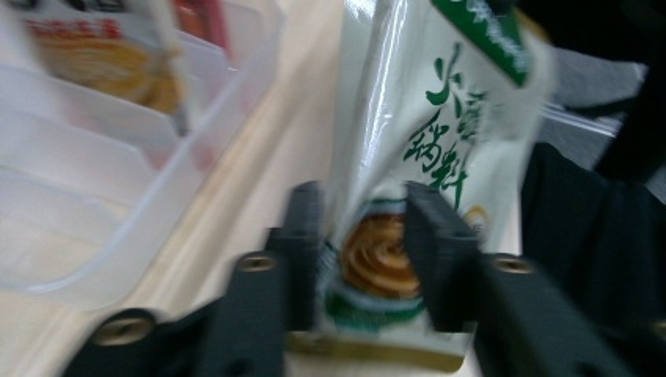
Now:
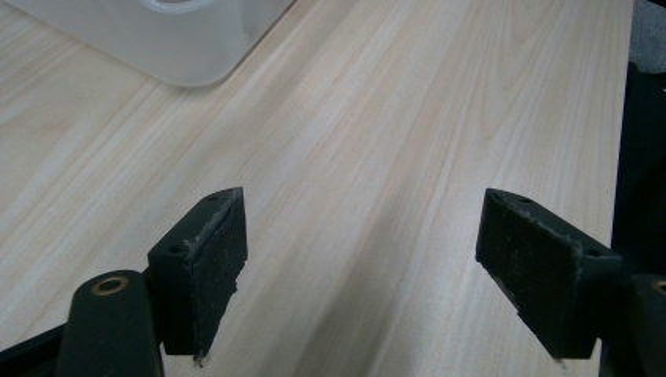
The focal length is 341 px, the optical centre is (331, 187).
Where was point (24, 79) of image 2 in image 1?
out of view
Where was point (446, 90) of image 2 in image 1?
hidden
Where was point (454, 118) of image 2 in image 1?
hidden
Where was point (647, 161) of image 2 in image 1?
[570, 243]
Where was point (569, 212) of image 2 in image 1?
hidden
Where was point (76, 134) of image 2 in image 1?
out of view
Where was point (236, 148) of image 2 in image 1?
hidden
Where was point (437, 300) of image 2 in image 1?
out of view
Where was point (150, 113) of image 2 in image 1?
[64, 339]
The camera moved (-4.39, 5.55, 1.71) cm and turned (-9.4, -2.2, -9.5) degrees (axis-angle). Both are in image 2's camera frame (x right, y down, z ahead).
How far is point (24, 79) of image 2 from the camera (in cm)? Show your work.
In image 1: out of view, so can't triangulate
Estimated depth ≈ 14.8 cm
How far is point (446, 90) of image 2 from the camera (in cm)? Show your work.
In image 1: hidden, so can't triangulate
Estimated depth ≈ 18.1 cm
